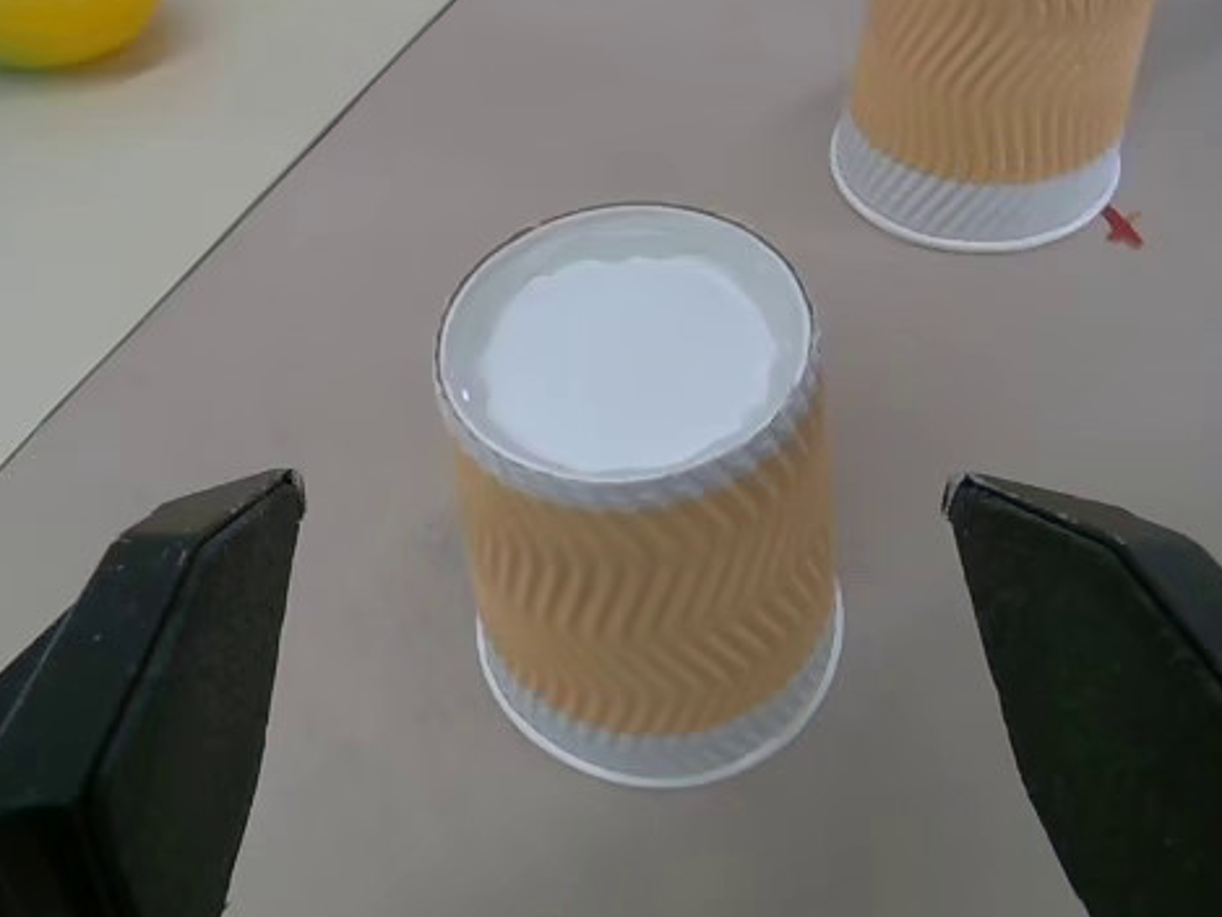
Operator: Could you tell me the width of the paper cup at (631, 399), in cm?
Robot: 5.6
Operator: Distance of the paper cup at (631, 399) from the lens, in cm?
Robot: 14.4
